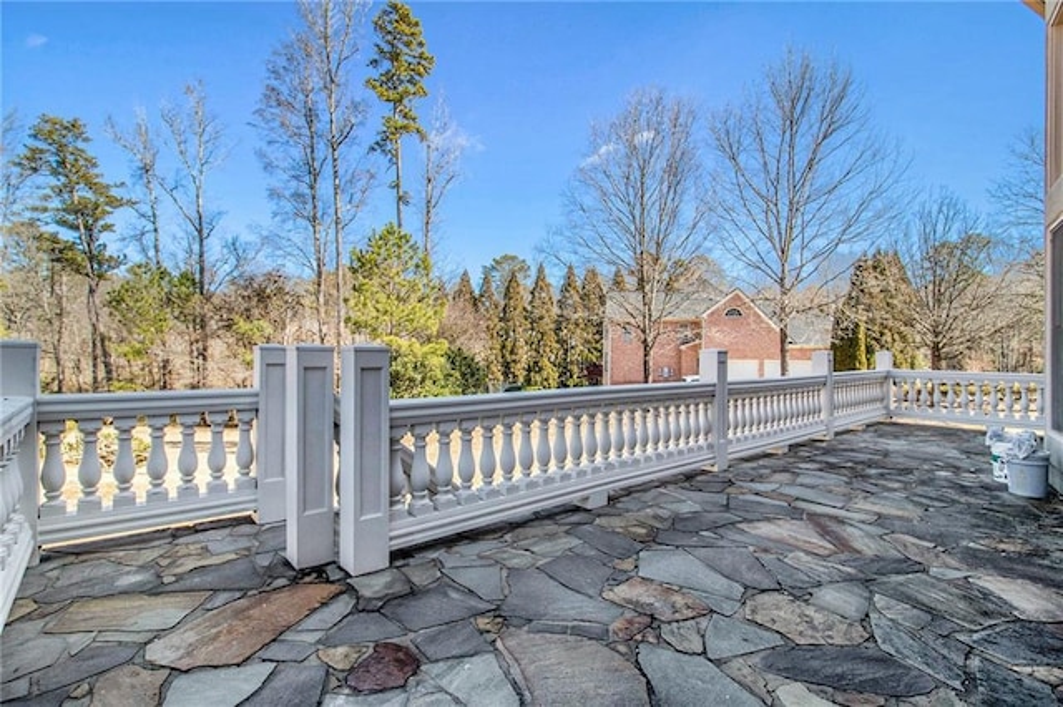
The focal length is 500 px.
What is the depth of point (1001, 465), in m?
4.350
